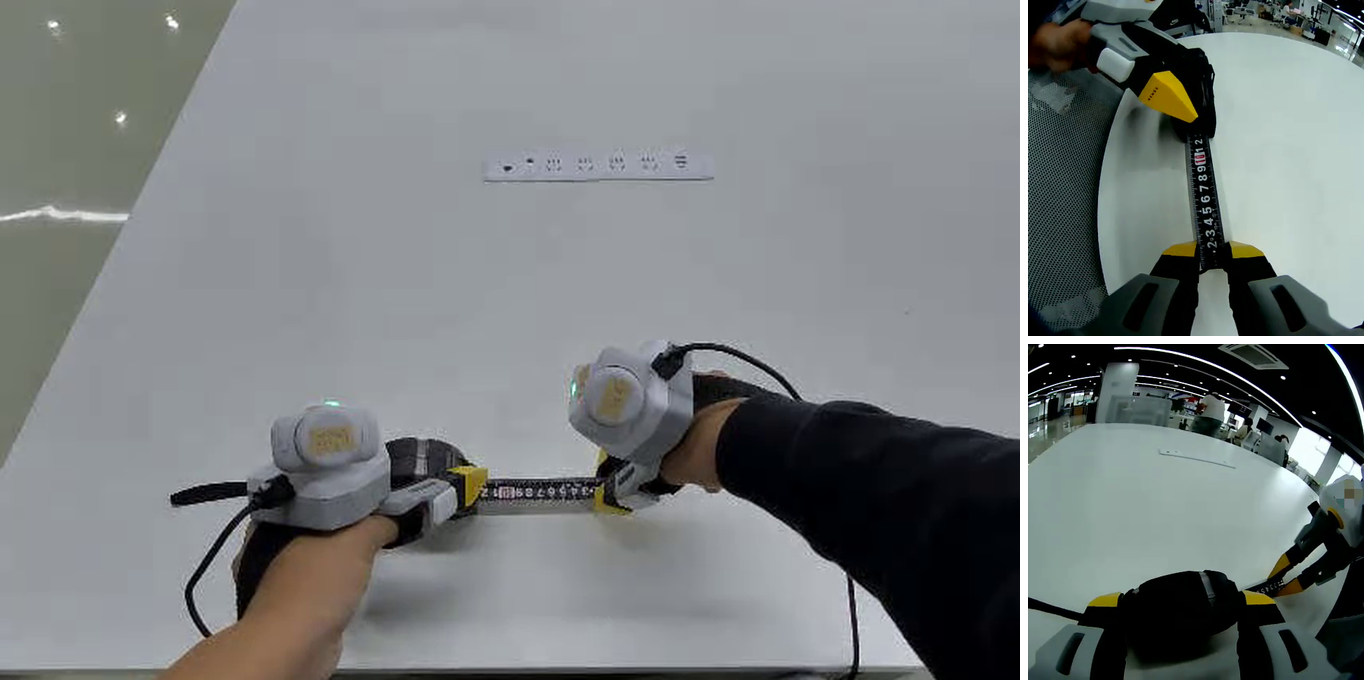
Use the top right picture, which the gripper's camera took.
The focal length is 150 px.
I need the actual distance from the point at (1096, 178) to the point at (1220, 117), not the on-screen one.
19.6 cm

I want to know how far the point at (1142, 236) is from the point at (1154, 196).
4.4 cm

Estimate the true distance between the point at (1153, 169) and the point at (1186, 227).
7.4 cm

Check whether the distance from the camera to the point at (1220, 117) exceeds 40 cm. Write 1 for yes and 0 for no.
0

